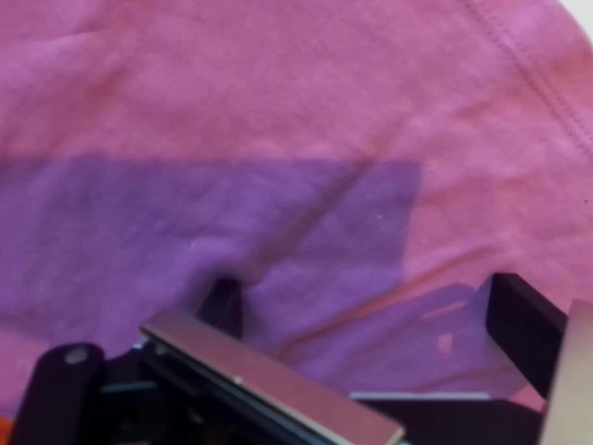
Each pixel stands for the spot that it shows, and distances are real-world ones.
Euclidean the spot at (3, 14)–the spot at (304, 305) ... 4.6 inches
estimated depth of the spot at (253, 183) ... 5.4 inches
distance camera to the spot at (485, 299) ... 6.3 inches
